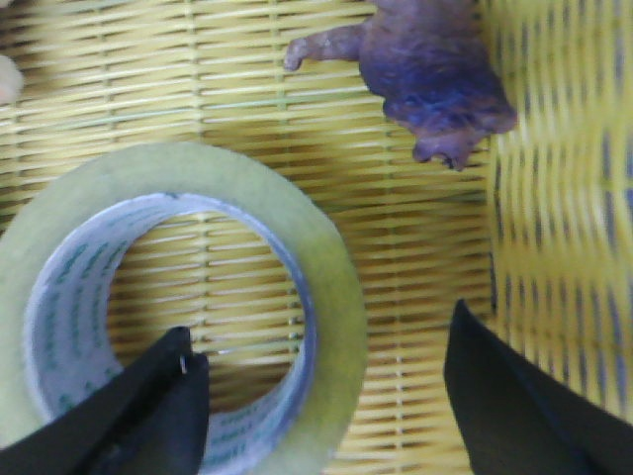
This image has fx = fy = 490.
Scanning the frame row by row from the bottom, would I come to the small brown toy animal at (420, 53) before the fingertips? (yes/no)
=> no
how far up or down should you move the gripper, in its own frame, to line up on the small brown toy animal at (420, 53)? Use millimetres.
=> up by 67 mm
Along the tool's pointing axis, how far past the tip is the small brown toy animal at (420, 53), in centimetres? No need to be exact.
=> roughly 6 cm
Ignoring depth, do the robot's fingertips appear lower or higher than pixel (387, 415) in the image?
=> higher
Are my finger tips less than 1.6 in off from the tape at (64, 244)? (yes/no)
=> no
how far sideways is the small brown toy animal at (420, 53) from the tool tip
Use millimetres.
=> right by 30 mm
